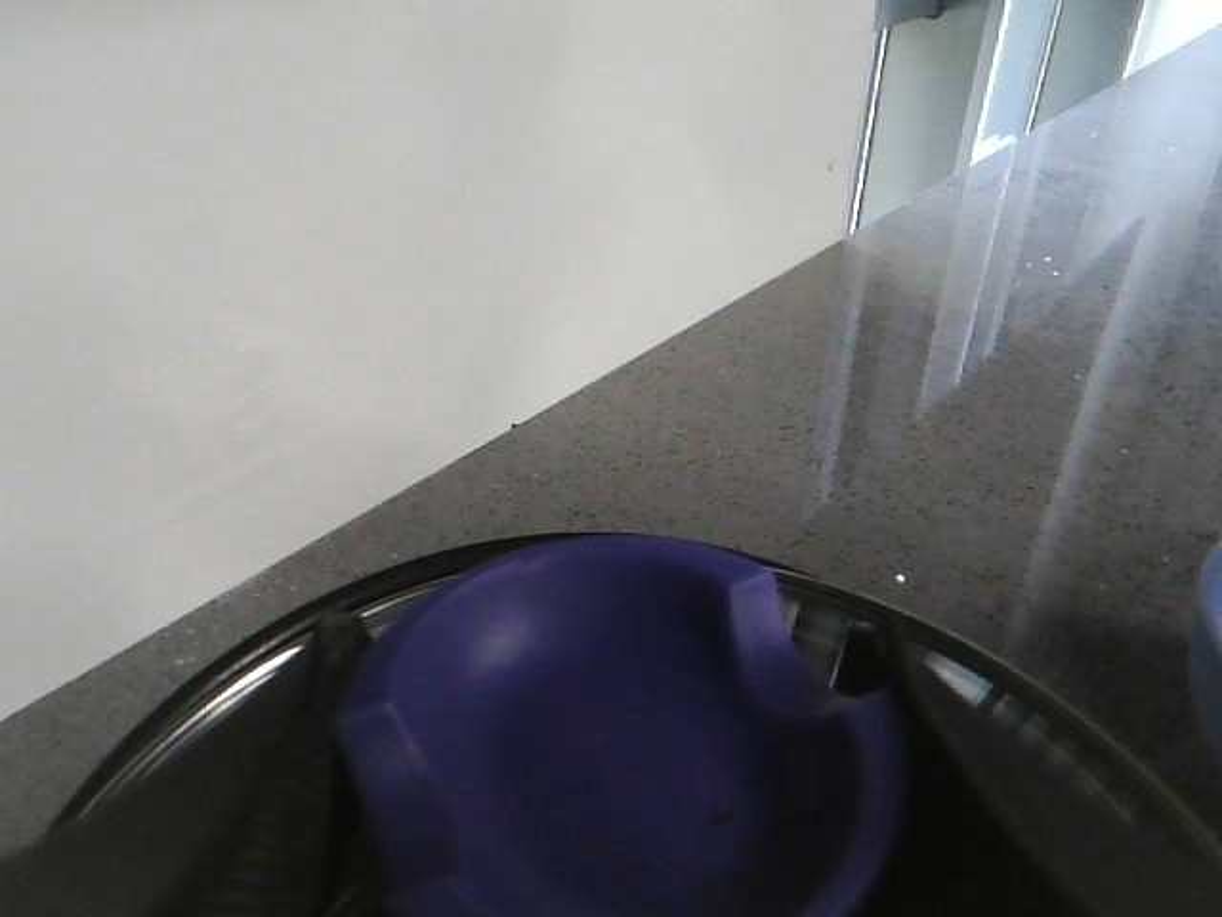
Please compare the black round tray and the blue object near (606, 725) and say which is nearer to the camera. black round tray
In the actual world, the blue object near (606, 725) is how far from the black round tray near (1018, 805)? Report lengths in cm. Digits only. 4.2
